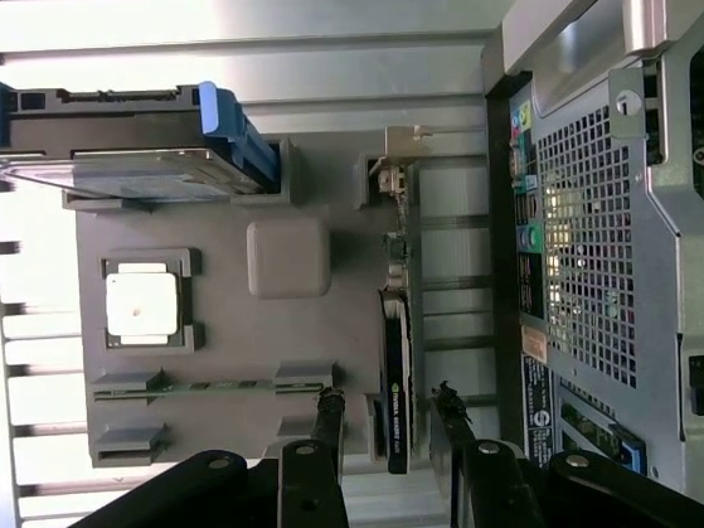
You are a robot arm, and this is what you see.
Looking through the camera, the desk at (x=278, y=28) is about 32cm away.
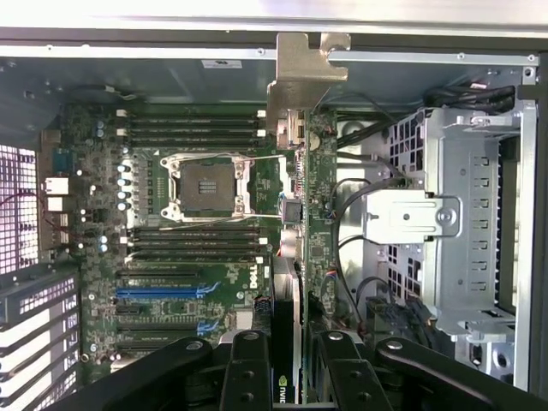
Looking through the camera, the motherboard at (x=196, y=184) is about 37cm away.
